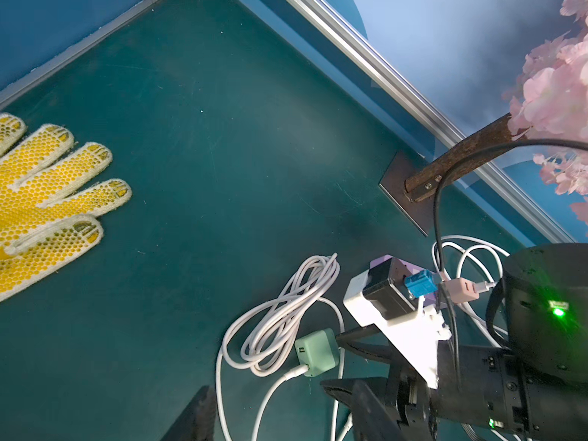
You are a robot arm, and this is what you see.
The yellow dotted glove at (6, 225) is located 26.7cm from the end effector's fingertips.
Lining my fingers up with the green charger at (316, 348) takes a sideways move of 3.8cm to the right.
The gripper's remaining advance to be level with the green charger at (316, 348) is 14.3cm.
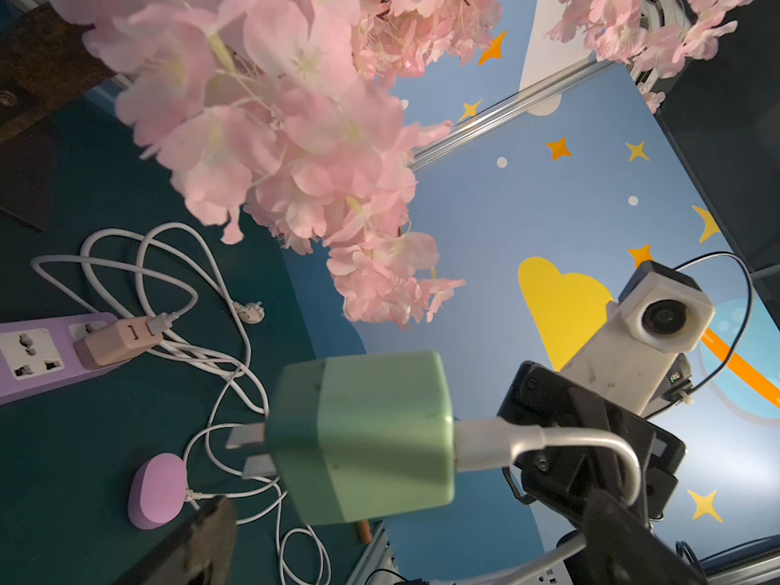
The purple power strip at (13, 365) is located 31.5cm from the end effector's fingertips.
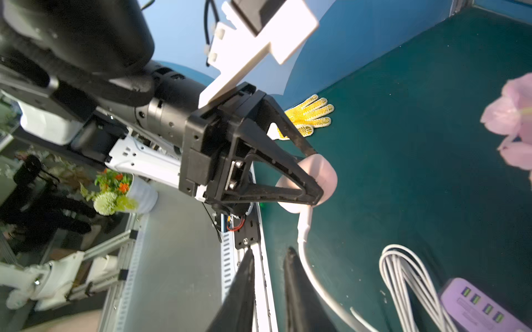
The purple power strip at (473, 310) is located 33.8cm from the end effector's fingertips.
